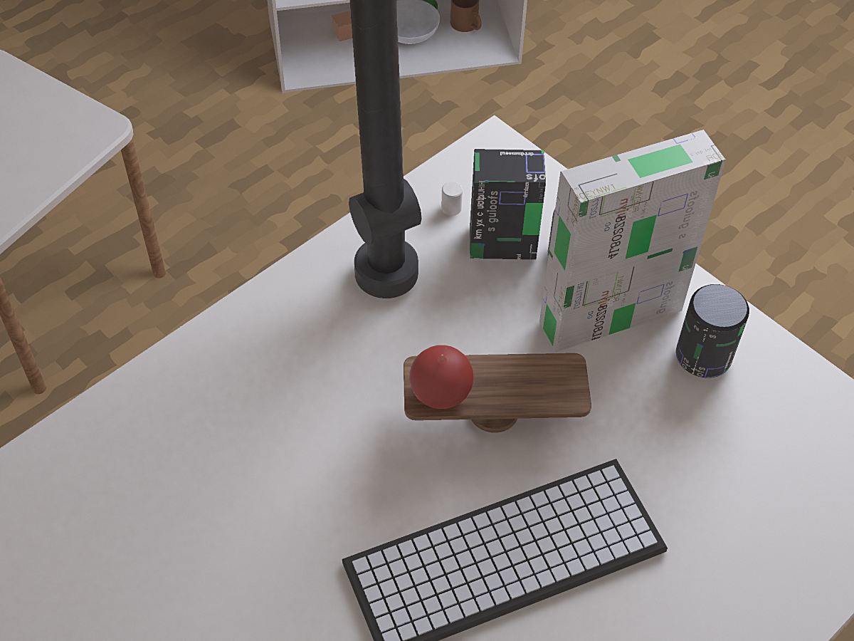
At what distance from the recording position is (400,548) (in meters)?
1.46

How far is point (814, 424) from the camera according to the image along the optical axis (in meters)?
1.58

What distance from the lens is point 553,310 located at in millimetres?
1606

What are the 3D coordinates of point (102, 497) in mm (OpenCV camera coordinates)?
(-391, 213, 1510)

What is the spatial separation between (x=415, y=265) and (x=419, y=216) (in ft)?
0.33

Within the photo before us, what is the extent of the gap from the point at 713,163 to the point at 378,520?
0.58m

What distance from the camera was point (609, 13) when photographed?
11.136 feet

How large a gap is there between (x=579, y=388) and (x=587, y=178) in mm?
266

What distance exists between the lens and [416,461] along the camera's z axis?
60.81 inches

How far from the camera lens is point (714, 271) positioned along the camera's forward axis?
9.384 feet

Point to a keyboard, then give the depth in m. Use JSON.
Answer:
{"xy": [503, 556], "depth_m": 1.451}

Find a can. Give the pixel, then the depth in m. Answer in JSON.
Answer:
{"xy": [712, 330], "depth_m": 1.540}

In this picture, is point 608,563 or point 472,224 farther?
point 472,224

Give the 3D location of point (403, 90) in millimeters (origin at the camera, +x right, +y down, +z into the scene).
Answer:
(-59, -590, 3206)

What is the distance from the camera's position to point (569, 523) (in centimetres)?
147.7

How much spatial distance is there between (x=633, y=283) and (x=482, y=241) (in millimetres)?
231

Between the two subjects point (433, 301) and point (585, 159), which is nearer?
point (433, 301)

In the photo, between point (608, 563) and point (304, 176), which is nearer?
point (608, 563)

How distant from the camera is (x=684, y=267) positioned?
1603mm
